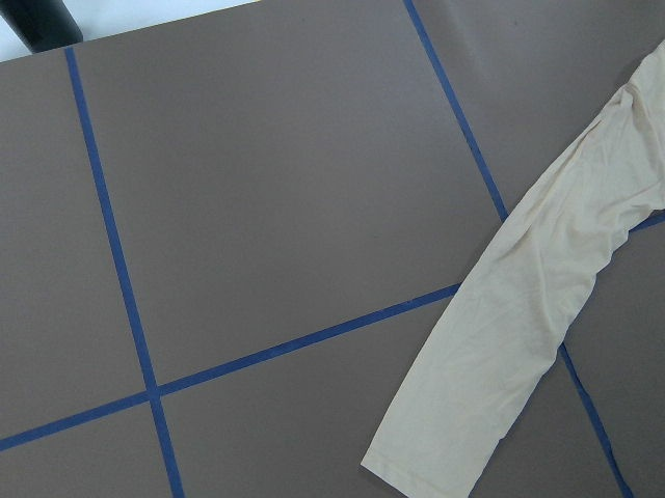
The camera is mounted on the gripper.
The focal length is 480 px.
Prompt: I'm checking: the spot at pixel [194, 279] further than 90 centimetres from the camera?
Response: No.

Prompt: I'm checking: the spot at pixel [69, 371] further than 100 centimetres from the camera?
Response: No.

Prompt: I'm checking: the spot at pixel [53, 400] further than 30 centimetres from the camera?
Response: Yes.

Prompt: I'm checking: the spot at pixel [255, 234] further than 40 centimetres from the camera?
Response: Yes.

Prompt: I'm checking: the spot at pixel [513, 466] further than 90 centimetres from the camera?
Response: No.

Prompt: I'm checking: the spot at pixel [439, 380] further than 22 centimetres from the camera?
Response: Yes.

